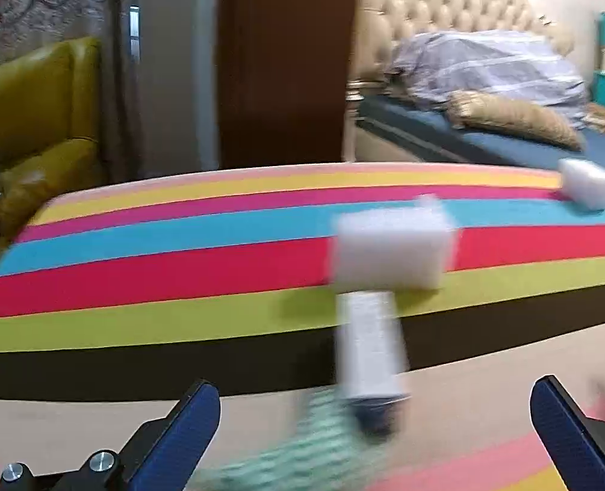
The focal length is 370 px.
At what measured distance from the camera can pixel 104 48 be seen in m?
1.228

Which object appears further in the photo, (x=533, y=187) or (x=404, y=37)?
(x=404, y=37)

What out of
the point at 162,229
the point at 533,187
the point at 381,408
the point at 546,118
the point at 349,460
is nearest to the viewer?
the point at 349,460

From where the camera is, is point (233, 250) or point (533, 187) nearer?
point (233, 250)

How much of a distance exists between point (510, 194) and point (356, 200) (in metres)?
0.196

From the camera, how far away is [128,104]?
1382 mm

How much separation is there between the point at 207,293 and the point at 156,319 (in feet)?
0.137

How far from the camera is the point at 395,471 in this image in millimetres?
142

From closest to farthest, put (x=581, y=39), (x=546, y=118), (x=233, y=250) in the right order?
1. (x=233, y=250)
2. (x=546, y=118)
3. (x=581, y=39)

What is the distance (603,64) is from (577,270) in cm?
332.2

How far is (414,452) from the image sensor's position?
150 mm

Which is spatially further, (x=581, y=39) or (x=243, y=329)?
(x=581, y=39)

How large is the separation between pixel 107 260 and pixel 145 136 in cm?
124.1

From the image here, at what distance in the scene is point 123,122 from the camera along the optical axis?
4.629 feet

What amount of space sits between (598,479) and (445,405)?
0.414 feet

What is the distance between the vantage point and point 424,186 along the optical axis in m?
0.403

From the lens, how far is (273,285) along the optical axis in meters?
0.262

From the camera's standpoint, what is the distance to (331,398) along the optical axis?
0.491 feet

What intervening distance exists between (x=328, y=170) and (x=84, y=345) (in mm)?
328

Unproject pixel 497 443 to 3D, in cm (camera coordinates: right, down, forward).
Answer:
(9.3, 9.9, 14.6)

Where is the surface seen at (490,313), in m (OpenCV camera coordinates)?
(0.127, 0.046, 0.226)

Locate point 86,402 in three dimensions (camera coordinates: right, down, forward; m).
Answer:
(-0.133, 0.086, 0.179)

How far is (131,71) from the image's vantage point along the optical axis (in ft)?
4.315
